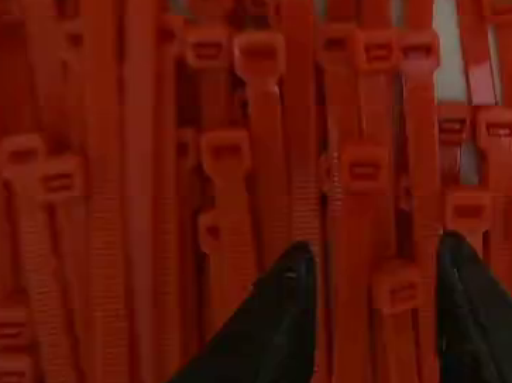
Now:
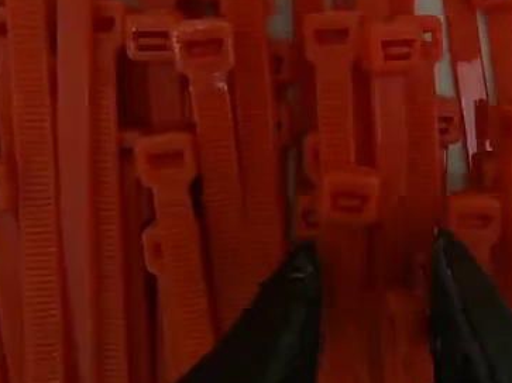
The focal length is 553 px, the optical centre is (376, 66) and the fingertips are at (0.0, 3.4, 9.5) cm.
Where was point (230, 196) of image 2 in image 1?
[279, 186]
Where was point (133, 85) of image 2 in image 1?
[186, 89]
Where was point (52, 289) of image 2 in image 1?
[117, 267]
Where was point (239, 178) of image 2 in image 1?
[288, 169]
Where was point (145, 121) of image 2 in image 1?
[197, 121]
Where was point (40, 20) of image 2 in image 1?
[111, 32]
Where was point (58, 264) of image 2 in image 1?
[122, 244]
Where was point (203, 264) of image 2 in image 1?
[253, 245]
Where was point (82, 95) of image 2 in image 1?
[147, 97]
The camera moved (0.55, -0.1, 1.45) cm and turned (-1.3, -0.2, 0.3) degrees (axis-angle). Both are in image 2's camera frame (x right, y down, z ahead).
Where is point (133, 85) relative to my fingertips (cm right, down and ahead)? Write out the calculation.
Match in image 1: (186, 89)
Lens distortion: small
With the camera's turn undone = (186, 89) rotated by (1.3, 0.2, -0.3) degrees = (188, 77)
Disparity in x = 188 − 133 = 55 px
Pixels from centre = 188 − 376 = -188 px
Depth = (focal length × move right − pixels from centre × move ahead) / disparity = (553 × 0.55 − (-188) × 1.45) / 55 = (304.15 − (-272.6)) / 55 = 576.75 / 55 = 10.5 cm
Right of the camera = (x − centre x) × depth / focal length = (133 − 376) × 10.5 / 553 = -4.6 cm
Down from the camera = (y − centre y) × depth / focal length = (85 − 66) × 10.5 / 553 = 0.4 cm
Offset = (right, down, depth) − fingertips = (-4.6, 0.4, 10.5) − (0.0, 3.4, 9.5) = (-4.6, -3.0, 1.0) cm
Is that point where the fingertips would close? no
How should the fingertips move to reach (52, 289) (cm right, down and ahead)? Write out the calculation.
Match in image 1: (117, 267)
Lens distortion: small
With the camera's turn undone = (117, 267) rotated by (1.3, 0.2, -0.3) degrees = (122, 254)
Disparity in x = 122 − 52 = 70 px
Pixels from centre = 122 − 376 = -254 px
Depth = (focal length × move right − pixels from centre × move ahead) / disparity = (553 × 0.55 − (-254) × 1.45) / 70 = (304.15 − (-368.3)) / 70 = 672.45 / 70 = 9.6 cm
Right of the camera = (x − centre x) × depth / focal length = (52 − 376) × 9.6 / 553 = -5.6 cm
Down from the camera = (y − centre y) × depth / focal length = (289 − 66) × 9.6 / 553 = 3.9 cm
Offset = (right, down, depth) − fingertips = (-5.6, 3.9, 9.6) − (0.0, 3.4, 9.5) = (-5.6, 0.5, 0.1) cm
Is that point where the fingertips would close? no
